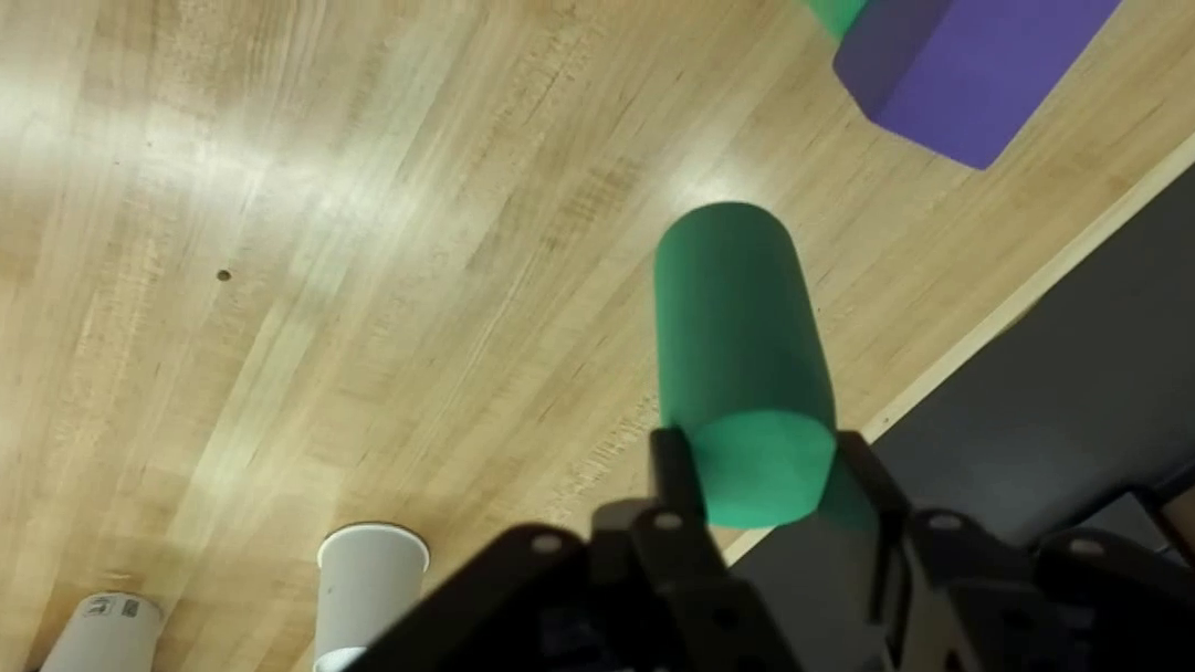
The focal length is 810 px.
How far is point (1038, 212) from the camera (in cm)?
45.4
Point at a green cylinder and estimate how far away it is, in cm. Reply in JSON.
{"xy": [744, 377], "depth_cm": 16.6}
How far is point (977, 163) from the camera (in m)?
0.208
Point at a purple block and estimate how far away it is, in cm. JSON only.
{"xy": [951, 64], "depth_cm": 19.0}
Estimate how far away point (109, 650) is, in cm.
55.5
